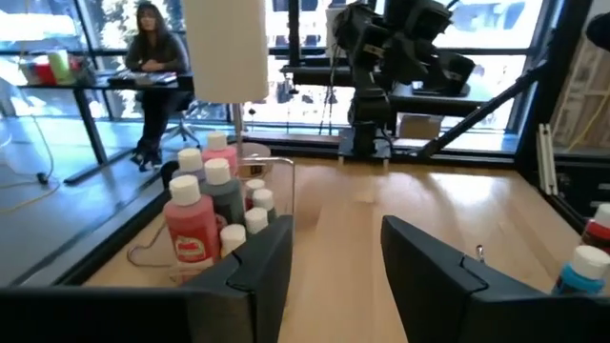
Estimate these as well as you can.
From the image, the width of the white cap at [185, 184] is estimated at 1 in.
The distance between the lens and the red bottle at [596, 236] is 15 in.
